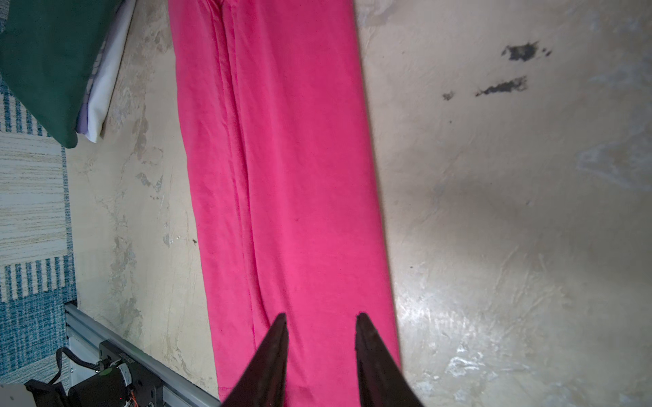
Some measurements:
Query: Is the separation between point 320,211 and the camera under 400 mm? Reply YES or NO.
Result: YES
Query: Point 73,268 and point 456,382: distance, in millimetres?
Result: 787 mm
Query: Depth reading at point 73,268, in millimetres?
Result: 541 mm
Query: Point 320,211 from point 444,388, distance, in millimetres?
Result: 145 mm
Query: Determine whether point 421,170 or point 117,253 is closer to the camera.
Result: point 421,170
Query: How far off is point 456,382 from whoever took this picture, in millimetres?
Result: 151 mm
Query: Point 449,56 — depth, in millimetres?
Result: 143 mm
